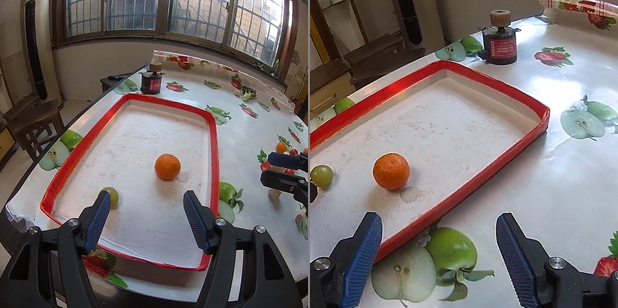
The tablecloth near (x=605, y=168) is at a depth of 22 centimetres.
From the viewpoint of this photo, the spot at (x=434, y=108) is 32 centimetres away.
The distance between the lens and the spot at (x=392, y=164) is 22 centimetres.
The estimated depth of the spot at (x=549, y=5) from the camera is 45 centimetres.
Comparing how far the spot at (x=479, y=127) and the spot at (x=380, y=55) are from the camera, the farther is the spot at (x=380, y=55).
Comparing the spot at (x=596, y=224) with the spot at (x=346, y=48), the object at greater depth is the spot at (x=346, y=48).
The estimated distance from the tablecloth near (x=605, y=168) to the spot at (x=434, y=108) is 23 centimetres.
